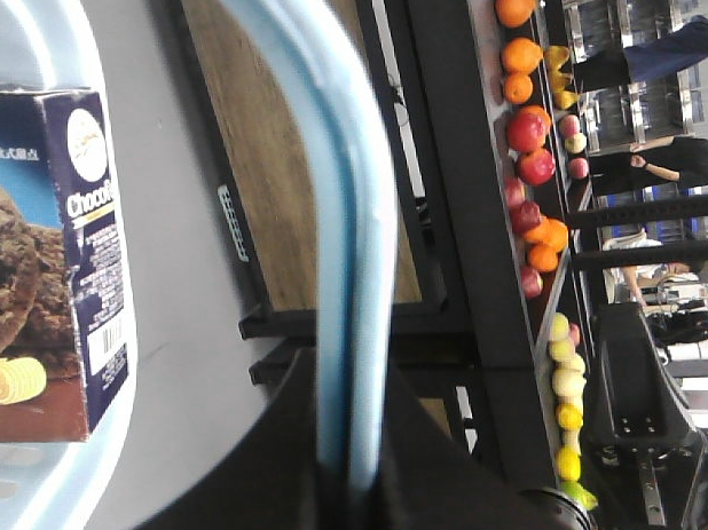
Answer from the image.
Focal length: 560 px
Question: Of the spot at (x=305, y=119) and the spot at (x=91, y=247), which is a longer way from the camera? Tell me briefly.
Answer: I think the spot at (x=91, y=247).

Question: Of the spot at (x=432, y=120) and the spot at (x=410, y=287), which is a longer way from the camera? Tell me briefly.
Answer: I think the spot at (x=410, y=287).

Question: Of the spot at (x=519, y=301) and the spot at (x=276, y=172), which is a longer way from the camera? Tell me briefly.
Answer: I think the spot at (x=276, y=172).

Question: Find the depth of the spot at (x=168, y=346). Answer in millimetres. Tell me briefly.
Answer: It's about 1256 millimeters away.

